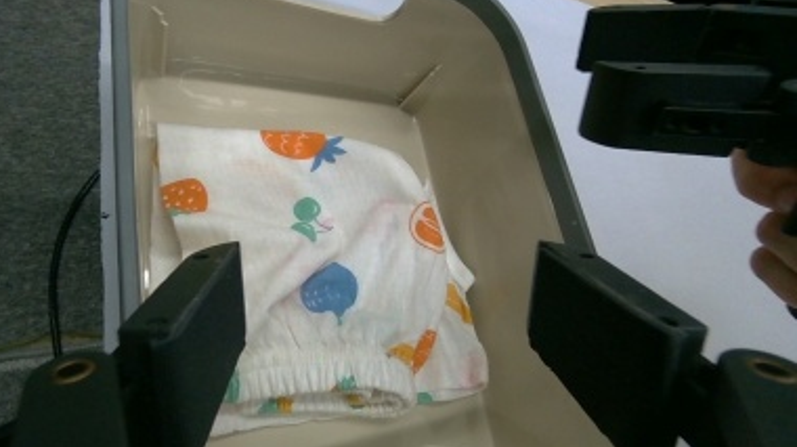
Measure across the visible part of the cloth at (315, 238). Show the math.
True span: about 14.2 cm
Edge pixels: (304, 133), (334, 416)
Span in pixels = sqrt((334 - 304)^2 + (416 - 133)^2) = 285 px
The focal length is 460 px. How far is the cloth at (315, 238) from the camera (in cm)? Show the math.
Depth = focal length * true span / span in pixels = 460 * 14.2 / 285 = 22.9 cm
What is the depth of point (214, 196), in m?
0.215
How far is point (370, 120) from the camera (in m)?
0.288
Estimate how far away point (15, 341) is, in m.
0.732
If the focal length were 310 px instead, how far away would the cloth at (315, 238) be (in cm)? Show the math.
Depth = focal length * true span / span in pixels = 310 * 14.2 / 285 = 15.4 cm
